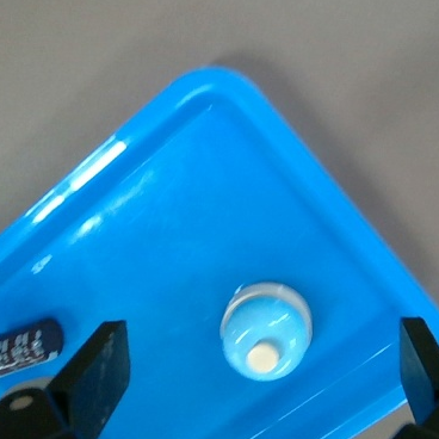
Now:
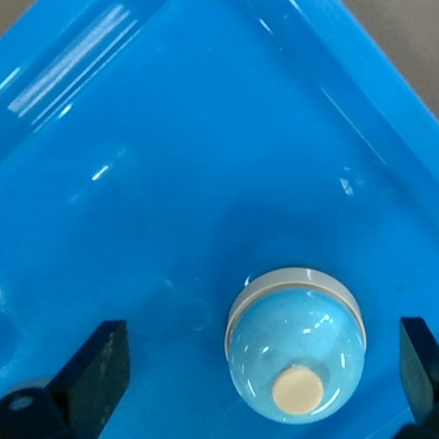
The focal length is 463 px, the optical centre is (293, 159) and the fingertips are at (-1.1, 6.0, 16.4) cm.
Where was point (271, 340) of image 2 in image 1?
[249, 327]
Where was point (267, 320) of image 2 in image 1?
[248, 315]
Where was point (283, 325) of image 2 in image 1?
[257, 318]
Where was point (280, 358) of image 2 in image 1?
[254, 338]
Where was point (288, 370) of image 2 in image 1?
[258, 345]
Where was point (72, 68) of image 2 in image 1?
[137, 160]
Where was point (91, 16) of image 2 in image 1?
[151, 135]
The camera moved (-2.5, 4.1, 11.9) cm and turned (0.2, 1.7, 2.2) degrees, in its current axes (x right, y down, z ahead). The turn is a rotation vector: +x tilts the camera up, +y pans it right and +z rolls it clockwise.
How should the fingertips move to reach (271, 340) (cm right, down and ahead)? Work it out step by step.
Match in image 1: (249, 327)
Lens distortion: small
With the camera's turn undone = (249, 327) rotated by (-0.2, -1.7, -2.2) degrees = (242, 331)
Parallax in x = 242 - 271 = -29 px
Pixels from centre = 242 - 293 = -51 px
Depth = (focal length × move right - pixels from centre × move ahead) / parallax = (463 × (-2.5) - (-51) × 11.9) / (-29) = (-1157.5 - (-606.9)) / (-29) = -550.6 / (-29) = 19.0 cm
Right of the camera = (x - centre x) × depth / focal length = (271 - 293) × 19.0 / 463 = -0.9 cm
Down from the camera = (y - centre y) × depth / focal length = (340 - 159) × 19.0 / 463 = 7.4 cm
From the fingertips = (right, down, depth) - fingertips = (-0.9, 7.4, 19.0) - (-1.1, 6.0, 16.4) = (0.2, 1.4, 2.6) cm
If I closed now, would that point be between the fingertips? no
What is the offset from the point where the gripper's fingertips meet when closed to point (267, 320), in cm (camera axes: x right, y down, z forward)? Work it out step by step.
Match in image 1: (248, 315)
Lens distortion: small
With the camera's turn undone = (248, 315) rotated by (-0.2, -1.7, -2.2) degrees = (240, 319)
Parallax in x = 240 - 267 = -27 px
Pixels from centre = 240 - 293 = -53 px
Depth = (focal length × move right - pixels from centre × move ahead) / parallax = (463 × (-2.5) - (-53) × 11.9) / (-27) = (-1157.5 - (-630.7)) / (-27) = -526.8 / (-27) = 19.5 cm
Right of the camera = (x - centre x) × depth / focal length = (267 - 293) × 19.5 / 463 = -1.1 cm
Down from the camera = (y - centre y) × depth / focal length = (320 - 159) × 19.5 / 463 = 6.8 cm
From the fingertips = (right, down, depth) - fingertips = (-1.1, 6.8, 19.5) - (-1.1, 6.0, 16.4) = (0.0, 0.8, 3.1) cm
If I closed now, would that point be between the fingertips? no
